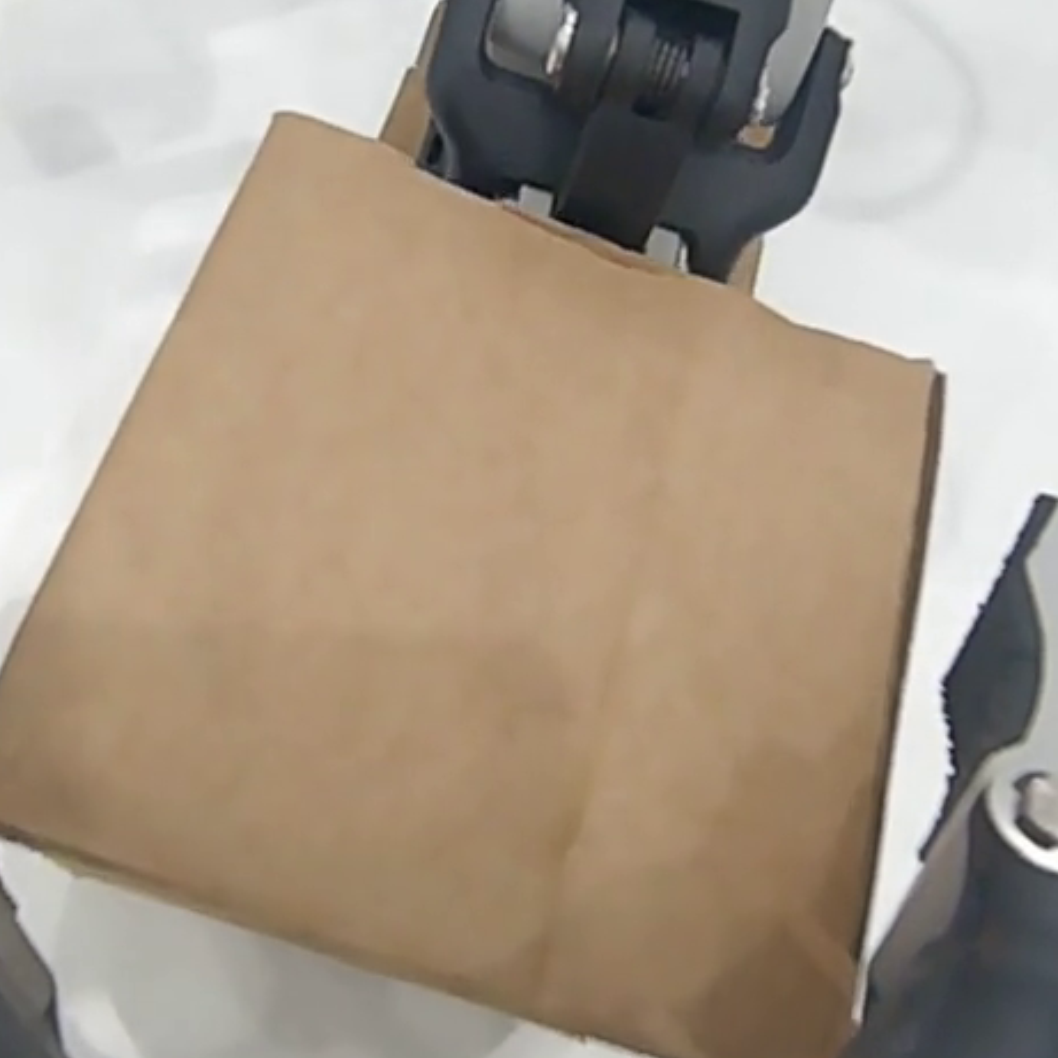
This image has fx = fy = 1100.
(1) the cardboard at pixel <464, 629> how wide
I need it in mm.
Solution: Looks like 78 millimeters.
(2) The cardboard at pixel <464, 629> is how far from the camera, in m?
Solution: That's 0.100 meters.
